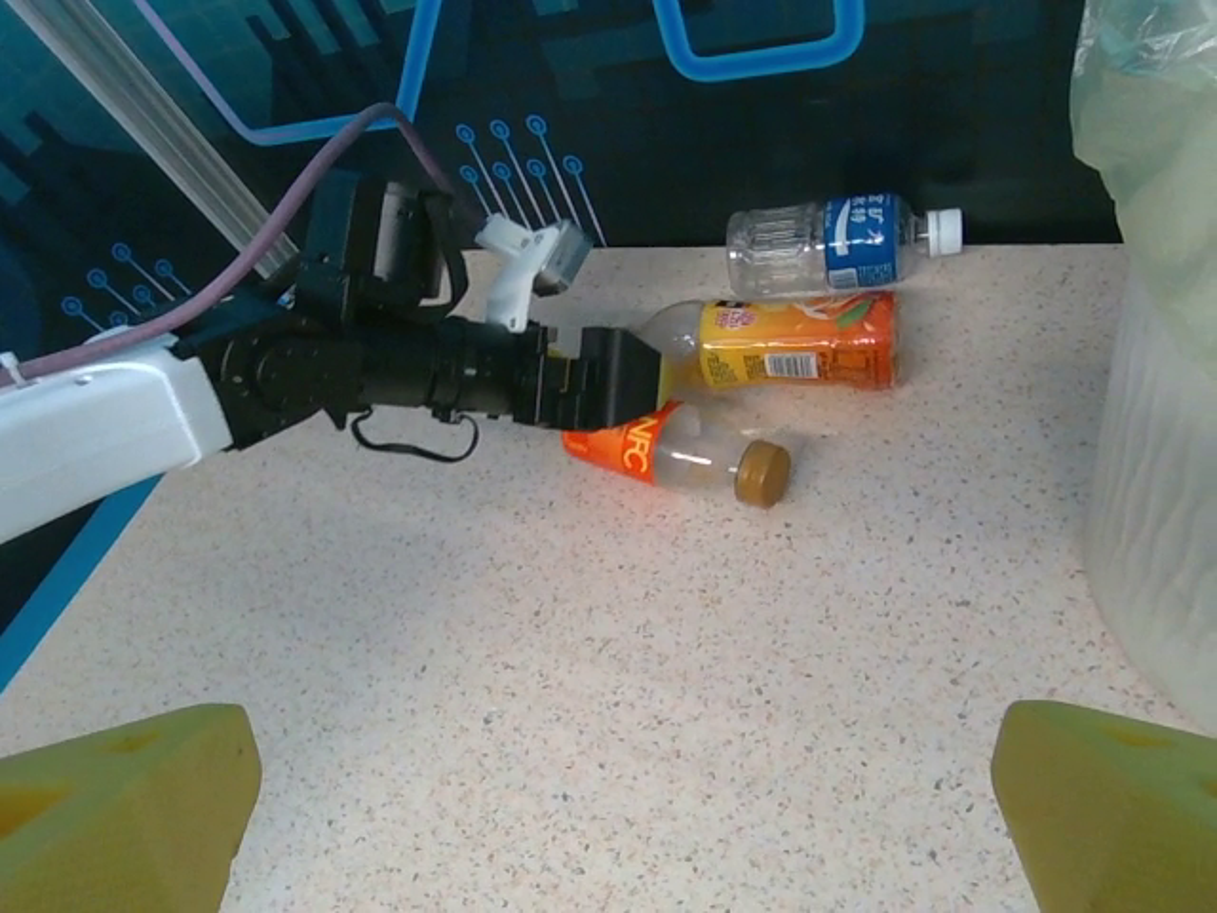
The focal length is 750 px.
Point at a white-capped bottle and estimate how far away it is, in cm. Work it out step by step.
Location: (847, 242)
Edge pixels: (726, 257), (960, 230)
Apparent size = √((960 − 726)² + (257 − 230)²) = 236 px
Real size ≈ 16.0 cm
Distance from the camera = focal length × real size / apparent size = 750 × 16.0 / 236 = 50.8 cm
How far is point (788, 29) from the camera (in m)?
0.474
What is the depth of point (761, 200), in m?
0.589
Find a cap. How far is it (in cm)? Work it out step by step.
Location: (763, 476)
Edge pixels: (755, 504), (771, 443)
Apparent size = √((771 − 755)² + (504 − 443)²) = 63 px
Real size ≈ 3.9 cm
Distance from the camera = focal length × real size / apparent size = 750 × 3.9 / 63 = 46.4 cm
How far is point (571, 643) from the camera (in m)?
0.469
